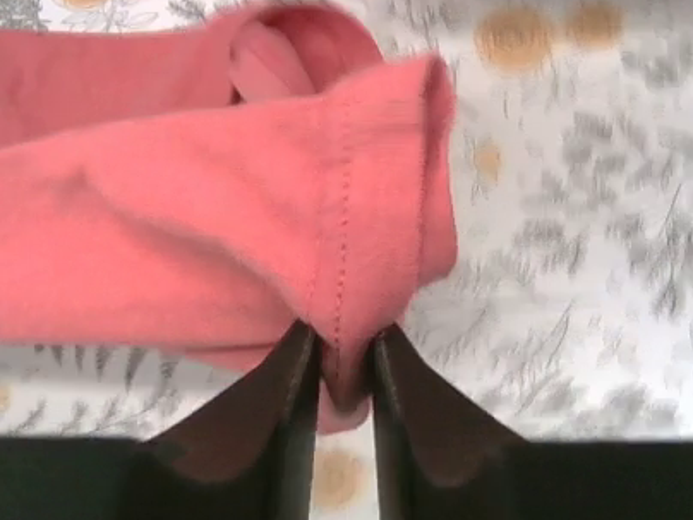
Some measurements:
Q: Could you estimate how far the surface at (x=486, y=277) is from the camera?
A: Approximately 33.0 cm
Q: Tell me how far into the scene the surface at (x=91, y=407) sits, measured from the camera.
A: Approximately 36.3 cm
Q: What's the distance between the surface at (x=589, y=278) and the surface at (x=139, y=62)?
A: Approximately 26.8 cm
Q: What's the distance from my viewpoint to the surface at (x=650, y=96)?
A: Approximately 32.7 cm
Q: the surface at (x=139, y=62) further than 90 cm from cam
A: Nope
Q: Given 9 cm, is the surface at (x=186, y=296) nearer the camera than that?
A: Nope
